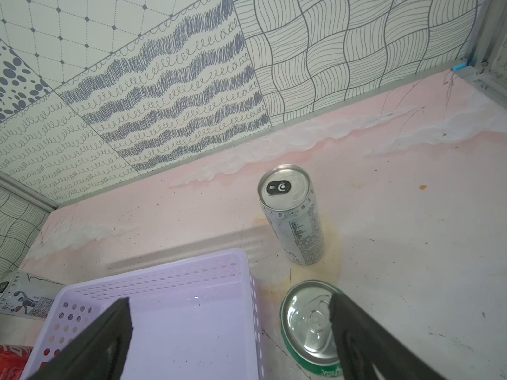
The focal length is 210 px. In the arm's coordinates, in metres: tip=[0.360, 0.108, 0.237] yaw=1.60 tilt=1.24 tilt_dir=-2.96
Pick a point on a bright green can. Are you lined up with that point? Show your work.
Bright green can: at (306, 331)
Spot straight below the gripper: (286, 348)
Gap right in the picture ~ 0.019 m
Gap up in the picture ~ 0.009 m
Picture right, in the arm's axes = (cos(yaw), sin(yaw)) = (cos(1.60), sin(1.60)) = (-0.029, 1.000)
Picture up, in the arm's axes = (-sin(yaw), cos(yaw)) = (-1.000, -0.029)
Move = gap right * picture right + gap up * picture up = 0.019 * (-0.029, 1.000) + 0.009 * (-1.000, -0.029) = (-0.010, 0.019) m
New position = tip + move = (0.360, 0.108) + (-0.010, 0.019) = (0.350, 0.127) m
Length of the move = sqrt((-0.010)**2 + 0.019**2) = 0.021 m
Lined up (within 0.02 m)? 0.021 >= 0.02, so no
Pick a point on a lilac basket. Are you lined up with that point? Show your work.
Lilac basket: at (194, 310)
Spot straight below the gripper: (286, 348)
Gap right in the picture ~ -0.154 m
Gap up in the picture ~ 0.065 m
Picture right, in the arm's axes = (cos(yaw), sin(yaw)) = (cos(1.60), sin(1.60)) = (-0.029, 1.000)
Picture up, in the arm's axes = (-sin(yaw), cos(yaw)) = (-1.000, -0.029)
Move = gap right * picture right + gap up * picture up = -0.154 * (-0.029, 1.000) + 0.065 * (-1.000, -0.029) = (-0.061, -0.156) m
New position = tip + move = (0.360, 0.108) + (-0.061, -0.156) = (0.299, -0.048) m
Length of the move = sqrt((-0.061)**2 + (-0.156)**2) = 0.168 m
Lined up (within 0.02 m)? 0.168 >= 0.02, so no
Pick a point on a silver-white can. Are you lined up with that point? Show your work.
Silver-white can: at (285, 189)
Spot straight below the gripper: (286, 348)
Gap right in the picture ~ 0.028 m
Gap up in the picture ~ 0.117 m
Picture right, in the arm's axes = (cos(yaw), sin(yaw)) = (cos(1.60), sin(1.60)) = (-0.029, 1.000)
Picture up, in the arm's axes = (-sin(yaw), cos(yaw)) = (-1.000, -0.029)
Move = gap right * picture right + gap up * picture up = 0.028 * (-0.029, 1.000) + 0.117 * (-1.000, -0.029) = (-0.118, 0.025) m
New position = tip + move = (0.360, 0.108) + (-0.118, 0.025) = (0.242, 0.133) m
Length of the move = sqrt((-0.118)**2 + 0.025**2) = 0.121 m
Lined up (within 0.02 m)? 0.121 >= 0.02, so no
